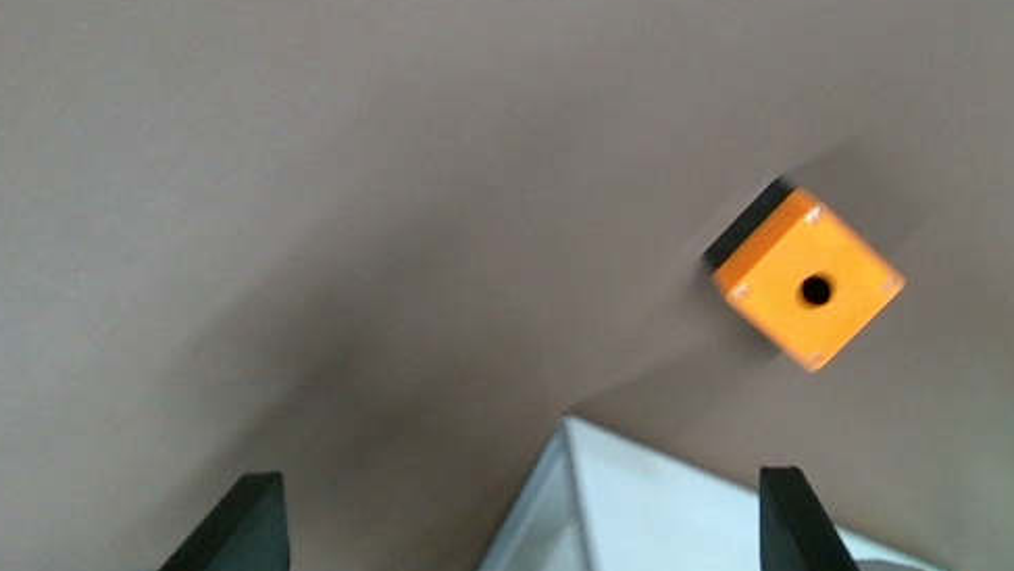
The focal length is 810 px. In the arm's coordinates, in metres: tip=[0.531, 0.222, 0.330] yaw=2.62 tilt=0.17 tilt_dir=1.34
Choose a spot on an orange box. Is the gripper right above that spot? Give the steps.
Orange box: at (808, 280)
Going straight down, the gripper lands at: (524, 134)
Offset right in the image: about 0.164 m
Offset up in the image: about -0.080 m
Image right, in the arm's axes = (cos(yaw), sin(yaw)) = (cos(2.62), sin(2.62)) = (-0.867, 0.498)
Image up, in the arm's axes = (-sin(yaw), cos(yaw)) = (-0.498, -0.867)
Move = offset right * image right + offset up * image up = 0.164 * (-0.867, 0.498) + (-0.080) * (-0.498, -0.867) = (-0.102, 0.151) m
Target = tip + move = (0.531, 0.222) + (-0.102, 0.151) = (0.429, 0.373) m
Distance to move = sqrt((-0.102)^2 + 0.151^2) = 0.182 m
Lined up (within 0.02 m)? 0.182 >= 0.02, so no
